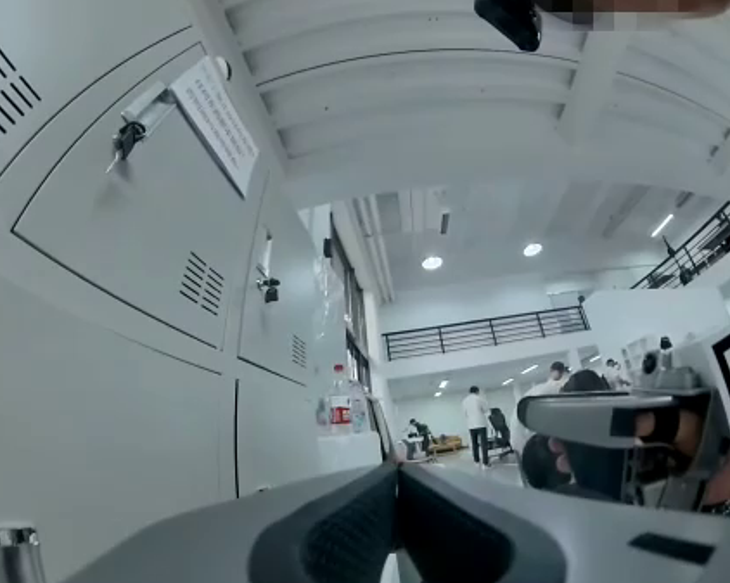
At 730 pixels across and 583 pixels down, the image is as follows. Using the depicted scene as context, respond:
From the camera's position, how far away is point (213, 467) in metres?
0.24

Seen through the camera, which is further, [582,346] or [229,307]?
[582,346]

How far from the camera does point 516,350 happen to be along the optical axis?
5087 mm

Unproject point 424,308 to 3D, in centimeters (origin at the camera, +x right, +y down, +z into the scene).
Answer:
(135.7, 38.1, 584.1)

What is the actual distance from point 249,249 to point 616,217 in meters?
6.75

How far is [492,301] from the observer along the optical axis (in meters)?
5.61

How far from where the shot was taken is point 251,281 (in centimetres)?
42.7

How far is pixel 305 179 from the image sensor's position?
152.6cm

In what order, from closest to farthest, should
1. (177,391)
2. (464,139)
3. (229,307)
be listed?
(177,391)
(229,307)
(464,139)

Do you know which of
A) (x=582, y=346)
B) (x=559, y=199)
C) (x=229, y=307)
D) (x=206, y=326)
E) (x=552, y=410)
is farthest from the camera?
(x=582, y=346)

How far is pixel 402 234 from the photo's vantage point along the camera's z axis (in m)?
4.81

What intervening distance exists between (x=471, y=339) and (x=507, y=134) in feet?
15.50

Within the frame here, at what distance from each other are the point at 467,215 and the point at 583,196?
7.532 feet

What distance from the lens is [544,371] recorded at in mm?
5047

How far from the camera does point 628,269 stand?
16.456 feet

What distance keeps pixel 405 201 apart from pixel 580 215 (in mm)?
3579

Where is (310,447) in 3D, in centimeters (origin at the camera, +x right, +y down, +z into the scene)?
(-12.3, 32.6, 49.2)

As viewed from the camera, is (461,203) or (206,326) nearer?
(206,326)

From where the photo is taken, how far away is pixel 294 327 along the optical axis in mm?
561

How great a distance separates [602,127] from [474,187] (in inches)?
112.06

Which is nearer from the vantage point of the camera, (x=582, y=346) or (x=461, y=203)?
(x=461, y=203)

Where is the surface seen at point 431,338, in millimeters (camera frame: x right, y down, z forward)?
(1464, 1016, 5548)

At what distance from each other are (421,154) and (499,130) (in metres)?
0.51
